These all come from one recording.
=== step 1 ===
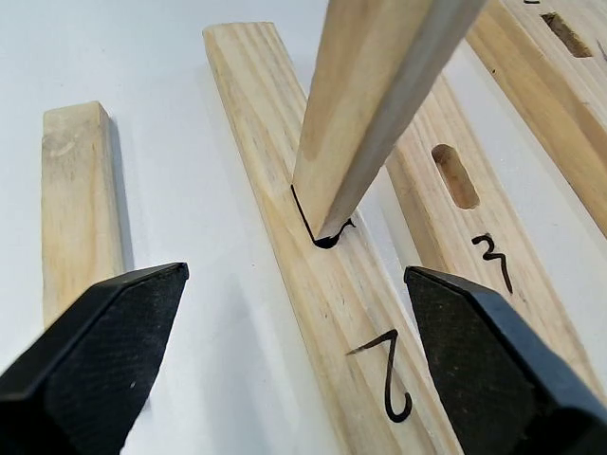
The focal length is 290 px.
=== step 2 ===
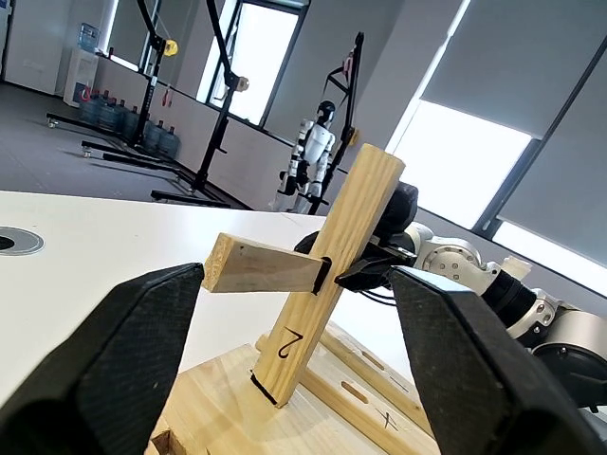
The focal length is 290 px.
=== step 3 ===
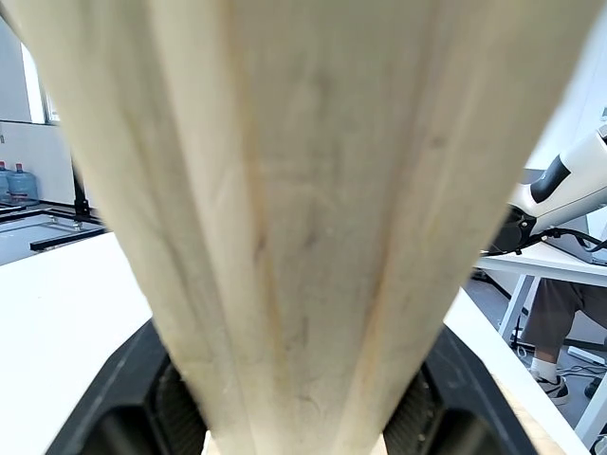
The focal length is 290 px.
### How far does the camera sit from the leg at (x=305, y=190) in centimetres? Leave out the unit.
3.6

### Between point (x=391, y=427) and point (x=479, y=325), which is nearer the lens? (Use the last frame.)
point (x=391, y=427)

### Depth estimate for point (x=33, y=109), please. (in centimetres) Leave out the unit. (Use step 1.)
14.3

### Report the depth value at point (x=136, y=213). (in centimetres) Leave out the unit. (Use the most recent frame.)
3.8

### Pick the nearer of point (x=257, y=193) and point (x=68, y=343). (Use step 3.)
point (x=257, y=193)

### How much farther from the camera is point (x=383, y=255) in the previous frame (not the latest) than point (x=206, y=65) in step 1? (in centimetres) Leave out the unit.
7.4

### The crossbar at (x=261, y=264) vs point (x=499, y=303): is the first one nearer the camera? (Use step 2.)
yes

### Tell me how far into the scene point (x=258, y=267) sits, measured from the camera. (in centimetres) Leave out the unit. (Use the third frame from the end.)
12.5

